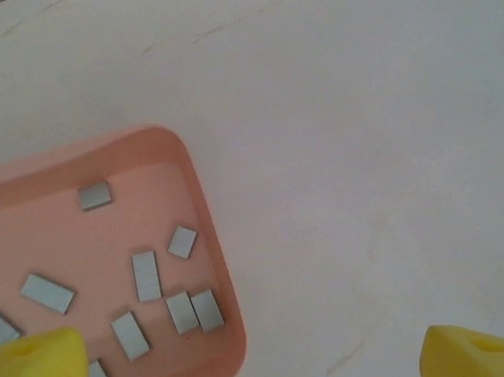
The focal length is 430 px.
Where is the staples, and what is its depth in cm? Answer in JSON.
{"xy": [146, 275], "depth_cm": 23.1}
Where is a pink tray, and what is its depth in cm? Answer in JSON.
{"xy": [8, 239], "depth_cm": 23.6}
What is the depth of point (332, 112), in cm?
26.2
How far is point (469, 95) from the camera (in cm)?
26.7
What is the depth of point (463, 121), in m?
0.262
